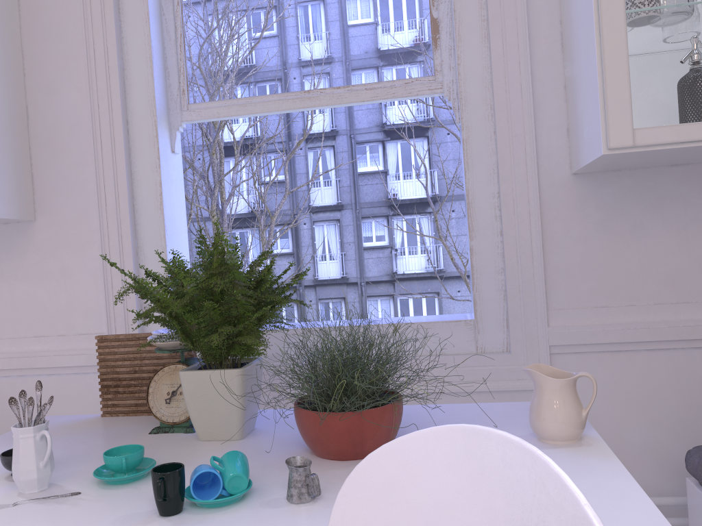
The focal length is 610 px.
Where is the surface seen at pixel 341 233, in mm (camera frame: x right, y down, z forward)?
(-81, -256, 5345)

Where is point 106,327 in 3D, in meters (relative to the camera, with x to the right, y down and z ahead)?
(-0.83, 0.22, 2.07)

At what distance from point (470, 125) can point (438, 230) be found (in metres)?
1.59

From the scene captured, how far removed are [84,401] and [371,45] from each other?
1.58m

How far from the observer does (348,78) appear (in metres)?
2.09

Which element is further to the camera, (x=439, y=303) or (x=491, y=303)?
(x=439, y=303)

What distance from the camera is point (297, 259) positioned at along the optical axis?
5417 millimetres

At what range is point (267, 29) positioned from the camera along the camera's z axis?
213 cm

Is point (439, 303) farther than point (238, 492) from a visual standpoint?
Yes

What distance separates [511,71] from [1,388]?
2042mm

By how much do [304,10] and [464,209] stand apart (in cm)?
330

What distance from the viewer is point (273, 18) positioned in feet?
6.97

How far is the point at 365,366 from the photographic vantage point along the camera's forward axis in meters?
1.29

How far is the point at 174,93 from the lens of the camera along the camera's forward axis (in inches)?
85.5

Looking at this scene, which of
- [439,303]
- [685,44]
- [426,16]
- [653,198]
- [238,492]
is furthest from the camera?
[439,303]

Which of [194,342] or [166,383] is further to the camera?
[166,383]

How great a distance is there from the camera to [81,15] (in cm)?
208

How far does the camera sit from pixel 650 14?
1423 mm

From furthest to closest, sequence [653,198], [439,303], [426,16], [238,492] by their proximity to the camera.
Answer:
1. [439,303]
2. [426,16]
3. [653,198]
4. [238,492]

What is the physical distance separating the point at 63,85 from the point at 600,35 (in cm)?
172

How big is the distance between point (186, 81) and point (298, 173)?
3.22 m

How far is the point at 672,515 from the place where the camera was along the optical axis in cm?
182

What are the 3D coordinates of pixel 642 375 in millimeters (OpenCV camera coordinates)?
(873, 337, 1818)
